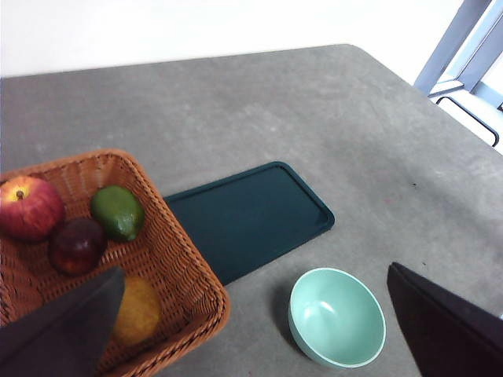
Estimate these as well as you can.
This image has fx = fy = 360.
Input: Suppose the left side of the image were blacked out. Would the part of the bowl at 335,317 be hidden? Return JSON.
Output: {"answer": "no"}
Input: If the gripper shifted slightly right, as seen from its camera, would its distance to the red apple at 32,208 become smaller or larger? Return JSON.
Output: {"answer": "larger"}
Input: Would turning the camera to the left make the wicker basket at 163,255 drift toward the edge of the frame? Return JSON.
Output: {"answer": "no"}
Input: Is the gripper's right side, from the camera's view, the side facing the red apple? Return JSON.
Output: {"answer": "no"}
